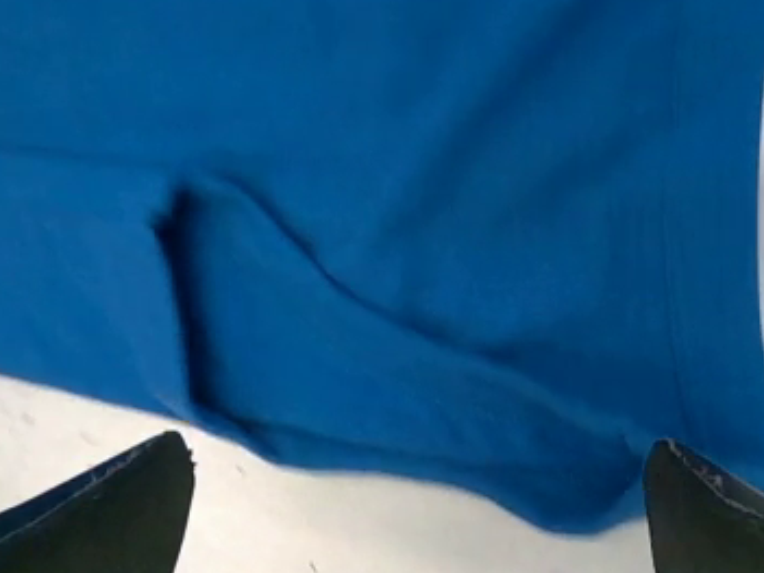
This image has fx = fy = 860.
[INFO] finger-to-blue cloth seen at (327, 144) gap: 14 centimeters
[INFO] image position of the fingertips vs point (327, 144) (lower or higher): lower
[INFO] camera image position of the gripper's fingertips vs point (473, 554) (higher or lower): higher
